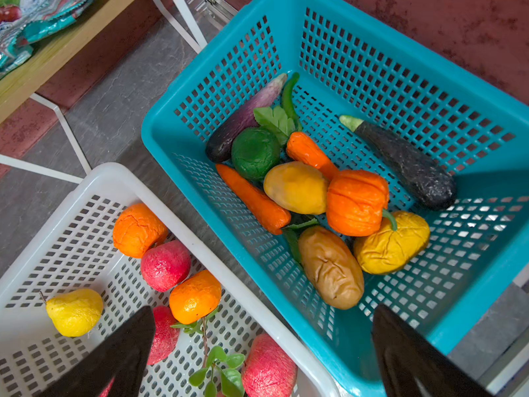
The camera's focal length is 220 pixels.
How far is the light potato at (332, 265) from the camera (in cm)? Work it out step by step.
True size ≈ 5.2 cm
Edges: (310, 281), (351, 253)
Size in the image = √((351 - 310)² + (281 - 253)²) = 50 px
Distance = focal length × true size / size in the image = 220 × 5.2 / 50 = 22.9 cm
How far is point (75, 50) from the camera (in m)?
0.24
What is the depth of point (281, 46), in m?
0.32
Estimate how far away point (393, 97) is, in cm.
26.0
